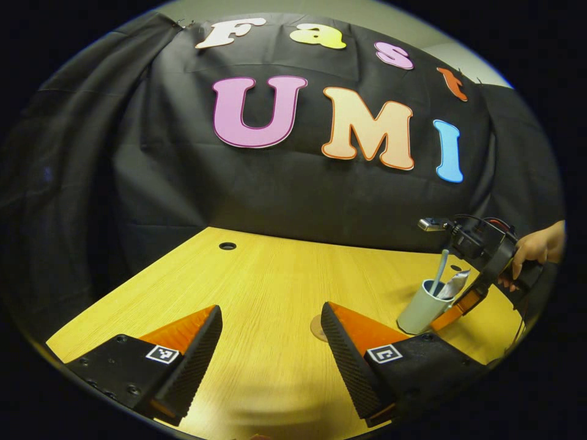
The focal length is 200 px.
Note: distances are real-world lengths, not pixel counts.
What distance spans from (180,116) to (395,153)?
750mm

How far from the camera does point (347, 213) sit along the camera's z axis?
65.2cm

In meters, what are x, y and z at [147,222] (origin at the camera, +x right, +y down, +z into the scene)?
(-0.528, 0.007, 0.569)

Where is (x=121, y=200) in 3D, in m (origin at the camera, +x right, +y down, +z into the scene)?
(-0.626, -0.085, 0.512)

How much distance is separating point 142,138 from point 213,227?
478 millimetres

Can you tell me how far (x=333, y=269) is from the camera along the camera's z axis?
49.5cm

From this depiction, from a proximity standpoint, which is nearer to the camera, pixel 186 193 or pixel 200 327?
pixel 200 327

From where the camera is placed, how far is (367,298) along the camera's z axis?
377 mm

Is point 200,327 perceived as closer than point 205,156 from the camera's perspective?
Yes

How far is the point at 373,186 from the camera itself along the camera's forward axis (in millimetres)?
616

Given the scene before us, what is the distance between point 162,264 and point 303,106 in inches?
25.51

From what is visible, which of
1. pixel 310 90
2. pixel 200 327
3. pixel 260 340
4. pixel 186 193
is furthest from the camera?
pixel 186 193

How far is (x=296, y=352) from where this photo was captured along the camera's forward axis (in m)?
0.217

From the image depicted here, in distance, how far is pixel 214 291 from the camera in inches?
13.14

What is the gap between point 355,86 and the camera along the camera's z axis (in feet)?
1.654

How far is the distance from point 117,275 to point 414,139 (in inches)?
51.08

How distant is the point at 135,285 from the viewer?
0.277 metres

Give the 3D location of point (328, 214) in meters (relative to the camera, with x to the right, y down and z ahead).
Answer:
(0.119, -0.020, 0.652)

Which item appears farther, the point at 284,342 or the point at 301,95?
the point at 301,95

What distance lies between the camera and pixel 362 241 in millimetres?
690

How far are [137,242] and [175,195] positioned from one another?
27.6 cm

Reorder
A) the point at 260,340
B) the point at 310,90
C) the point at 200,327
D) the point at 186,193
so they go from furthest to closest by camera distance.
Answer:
the point at 186,193, the point at 310,90, the point at 260,340, the point at 200,327

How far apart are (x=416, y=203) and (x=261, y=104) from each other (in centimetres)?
66.3
